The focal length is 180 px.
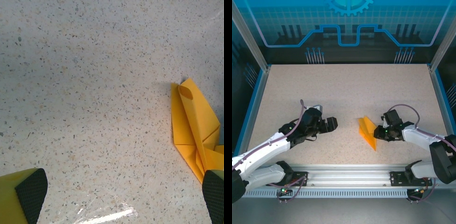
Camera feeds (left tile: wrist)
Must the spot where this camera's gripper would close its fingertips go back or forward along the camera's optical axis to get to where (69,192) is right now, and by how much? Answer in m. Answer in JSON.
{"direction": "forward", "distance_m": 0.114}

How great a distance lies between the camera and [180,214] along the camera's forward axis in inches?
10.55

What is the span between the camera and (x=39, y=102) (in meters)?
0.206

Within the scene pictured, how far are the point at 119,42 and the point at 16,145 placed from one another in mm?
188

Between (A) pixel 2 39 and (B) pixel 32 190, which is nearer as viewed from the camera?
(B) pixel 32 190

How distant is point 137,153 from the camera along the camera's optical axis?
250mm

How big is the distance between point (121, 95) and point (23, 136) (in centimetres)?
13.1

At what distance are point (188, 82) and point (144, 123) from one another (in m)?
0.118

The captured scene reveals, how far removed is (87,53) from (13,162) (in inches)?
6.03

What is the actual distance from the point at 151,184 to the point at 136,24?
0.794ft

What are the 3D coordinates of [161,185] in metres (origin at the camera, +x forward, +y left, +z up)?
(0.260, -0.072, -0.107)

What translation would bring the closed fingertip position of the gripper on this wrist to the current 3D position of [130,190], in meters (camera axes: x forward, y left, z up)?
(0.146, -0.019, -0.069)

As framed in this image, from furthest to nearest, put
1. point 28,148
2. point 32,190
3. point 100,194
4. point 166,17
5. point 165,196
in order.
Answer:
point 166,17 → point 165,196 → point 100,194 → point 28,148 → point 32,190

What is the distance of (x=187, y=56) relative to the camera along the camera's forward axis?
0.322 m

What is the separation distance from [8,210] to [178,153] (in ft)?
0.852

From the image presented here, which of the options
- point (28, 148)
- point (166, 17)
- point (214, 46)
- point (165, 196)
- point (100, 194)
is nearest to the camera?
point (28, 148)

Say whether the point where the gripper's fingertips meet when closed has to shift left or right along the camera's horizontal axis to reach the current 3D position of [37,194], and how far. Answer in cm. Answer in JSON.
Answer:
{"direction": "left", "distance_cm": 4.2}

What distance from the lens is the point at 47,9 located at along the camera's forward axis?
8.82 inches

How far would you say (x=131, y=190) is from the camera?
0.785ft

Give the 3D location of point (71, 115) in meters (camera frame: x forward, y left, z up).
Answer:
(0.219, 0.048, -0.005)

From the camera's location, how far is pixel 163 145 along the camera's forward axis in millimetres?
271

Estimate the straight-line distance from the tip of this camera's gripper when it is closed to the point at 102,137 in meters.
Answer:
0.141

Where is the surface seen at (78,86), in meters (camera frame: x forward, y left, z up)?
(0.228, 0.041, 0.031)

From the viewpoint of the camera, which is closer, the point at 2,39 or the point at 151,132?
the point at 2,39

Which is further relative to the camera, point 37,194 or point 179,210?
point 179,210

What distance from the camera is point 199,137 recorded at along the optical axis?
0.284 meters

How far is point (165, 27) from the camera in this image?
12.09 inches
